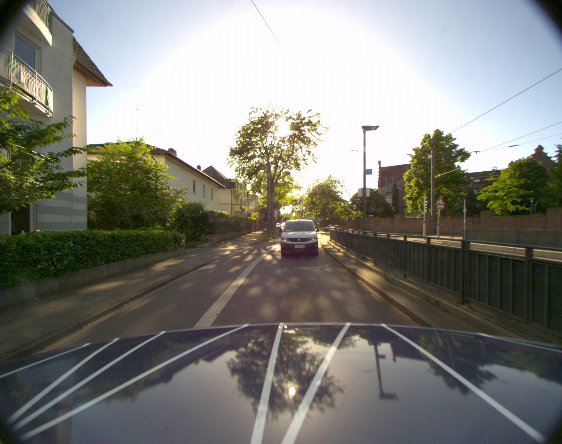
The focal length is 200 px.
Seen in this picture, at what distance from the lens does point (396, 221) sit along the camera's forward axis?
2821 centimetres

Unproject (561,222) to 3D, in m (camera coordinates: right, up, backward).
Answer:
(22.07, 0.17, -15.58)

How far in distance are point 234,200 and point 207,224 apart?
87.4ft

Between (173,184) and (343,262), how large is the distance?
1624 centimetres

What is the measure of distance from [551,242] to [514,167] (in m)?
72.9

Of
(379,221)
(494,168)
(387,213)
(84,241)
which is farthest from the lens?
(494,168)

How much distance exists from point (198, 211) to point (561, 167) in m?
29.5

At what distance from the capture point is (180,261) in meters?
8.43

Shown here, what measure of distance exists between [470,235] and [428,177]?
1892 centimetres

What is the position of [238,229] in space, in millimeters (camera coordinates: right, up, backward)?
(-4572, -503, -20593)

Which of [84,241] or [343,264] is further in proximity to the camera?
[343,264]

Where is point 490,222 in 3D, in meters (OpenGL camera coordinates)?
(21.57, 0.20, -20.44)

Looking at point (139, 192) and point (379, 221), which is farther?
point (379, 221)

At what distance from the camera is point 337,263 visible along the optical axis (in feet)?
24.3

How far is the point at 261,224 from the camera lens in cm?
4150

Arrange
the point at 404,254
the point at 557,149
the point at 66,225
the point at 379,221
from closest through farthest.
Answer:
the point at 404,254 < the point at 66,225 < the point at 557,149 < the point at 379,221

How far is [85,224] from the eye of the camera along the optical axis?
9.65 metres

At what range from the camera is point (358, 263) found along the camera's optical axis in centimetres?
667

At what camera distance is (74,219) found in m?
9.02

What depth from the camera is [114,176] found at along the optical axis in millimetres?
13439

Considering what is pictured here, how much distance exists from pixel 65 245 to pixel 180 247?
4.86 m

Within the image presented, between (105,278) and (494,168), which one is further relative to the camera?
(494,168)

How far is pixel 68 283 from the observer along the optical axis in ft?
14.3
